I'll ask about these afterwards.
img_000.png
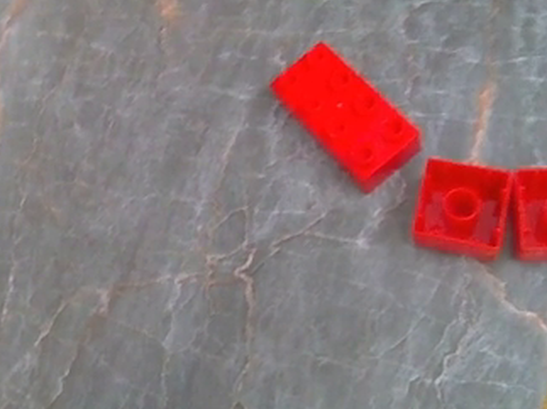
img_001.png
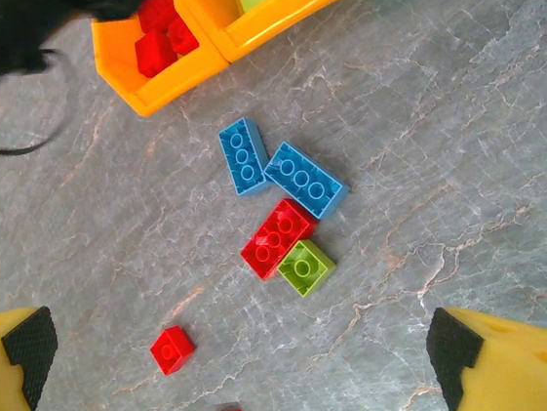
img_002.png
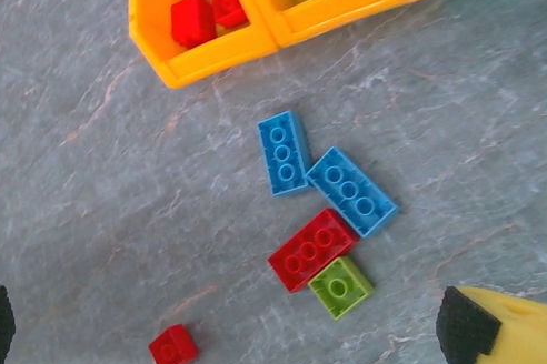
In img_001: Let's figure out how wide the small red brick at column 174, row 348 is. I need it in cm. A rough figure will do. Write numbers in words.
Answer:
Four centimetres
